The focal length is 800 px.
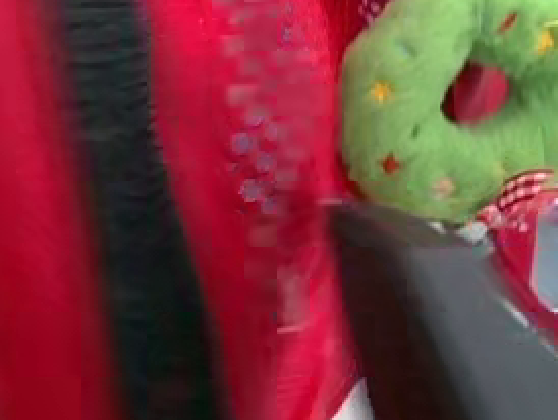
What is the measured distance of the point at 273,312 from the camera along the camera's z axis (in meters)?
0.10

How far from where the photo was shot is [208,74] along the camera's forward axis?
0.325 ft

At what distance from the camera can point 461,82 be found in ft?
0.58

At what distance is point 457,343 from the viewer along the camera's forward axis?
6.9cm

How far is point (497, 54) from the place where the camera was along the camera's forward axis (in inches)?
6.75

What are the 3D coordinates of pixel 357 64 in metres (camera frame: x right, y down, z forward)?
(0.016, -0.030, 0.166)

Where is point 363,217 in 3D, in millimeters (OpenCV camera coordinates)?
(9, 1, 90)

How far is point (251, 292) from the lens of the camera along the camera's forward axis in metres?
0.10

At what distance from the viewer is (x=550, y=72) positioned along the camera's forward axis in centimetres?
17.3

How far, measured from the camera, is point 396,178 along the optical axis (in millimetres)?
165

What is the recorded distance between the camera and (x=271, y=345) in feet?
0.33

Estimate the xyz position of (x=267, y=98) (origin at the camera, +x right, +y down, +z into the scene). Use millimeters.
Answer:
(-2, -15, 107)
